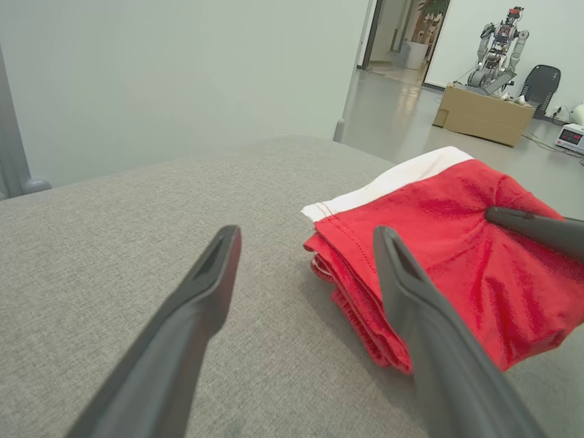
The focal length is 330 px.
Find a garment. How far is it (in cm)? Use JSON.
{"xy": [522, 292], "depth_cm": 19.5}
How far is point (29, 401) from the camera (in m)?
0.146
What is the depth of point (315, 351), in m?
0.203
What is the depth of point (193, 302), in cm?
7.3
